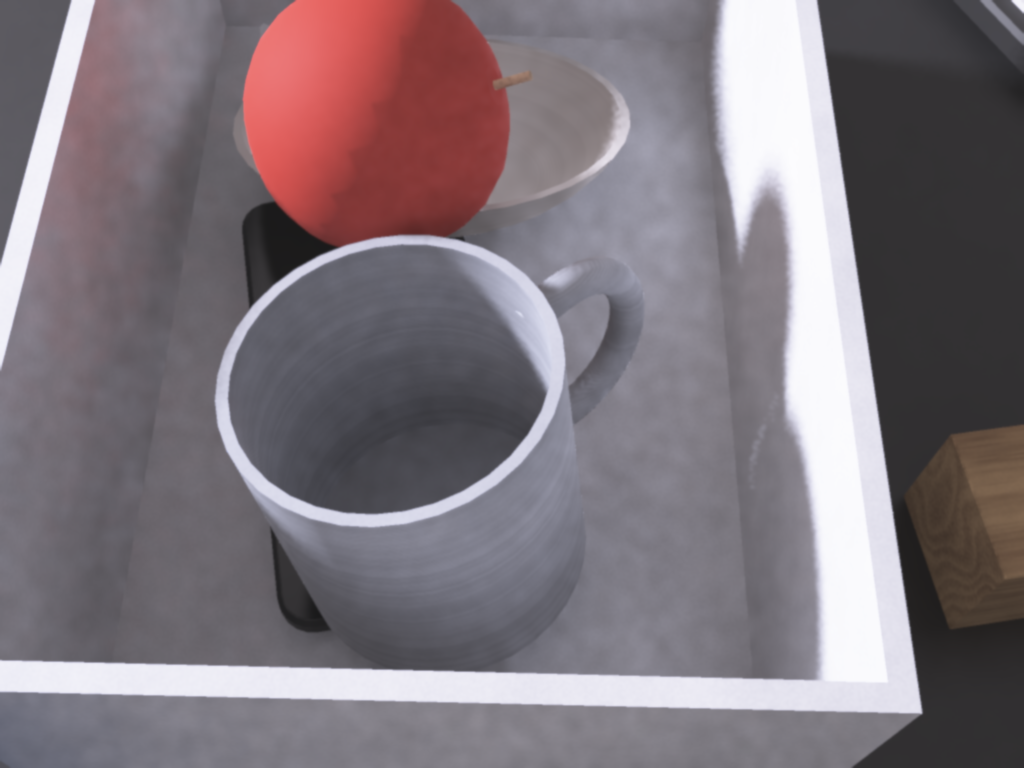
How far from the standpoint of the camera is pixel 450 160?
0.304m

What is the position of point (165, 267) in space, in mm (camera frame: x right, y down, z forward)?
(-114, -38, 400)

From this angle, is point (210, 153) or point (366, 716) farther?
point (210, 153)

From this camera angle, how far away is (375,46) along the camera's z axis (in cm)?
29.4

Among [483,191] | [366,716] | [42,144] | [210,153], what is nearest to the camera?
[366,716]

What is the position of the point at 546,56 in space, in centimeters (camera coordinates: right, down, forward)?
(1.3, -12.1, 45.0)

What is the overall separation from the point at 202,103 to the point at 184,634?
0.197 metres

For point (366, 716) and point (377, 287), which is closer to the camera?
point (366, 716)

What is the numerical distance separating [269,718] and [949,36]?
15.48 inches

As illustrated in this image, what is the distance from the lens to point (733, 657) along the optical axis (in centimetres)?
36.1

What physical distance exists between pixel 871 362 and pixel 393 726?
0.233 metres

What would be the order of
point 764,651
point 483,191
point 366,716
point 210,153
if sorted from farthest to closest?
point 210,153 > point 764,651 > point 483,191 > point 366,716

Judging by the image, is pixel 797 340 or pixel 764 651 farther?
pixel 764 651

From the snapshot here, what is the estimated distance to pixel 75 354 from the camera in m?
0.316

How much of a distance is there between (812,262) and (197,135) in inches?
9.40

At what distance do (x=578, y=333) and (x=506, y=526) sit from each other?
0.143 meters

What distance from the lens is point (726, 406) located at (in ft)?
1.320

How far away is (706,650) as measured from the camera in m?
0.362

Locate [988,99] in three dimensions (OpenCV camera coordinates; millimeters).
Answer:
(187, -112, 476)

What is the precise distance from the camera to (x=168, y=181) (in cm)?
40.1

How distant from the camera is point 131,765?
0.292m

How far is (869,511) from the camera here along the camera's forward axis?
0.257 metres

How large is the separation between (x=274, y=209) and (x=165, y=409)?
0.081 metres
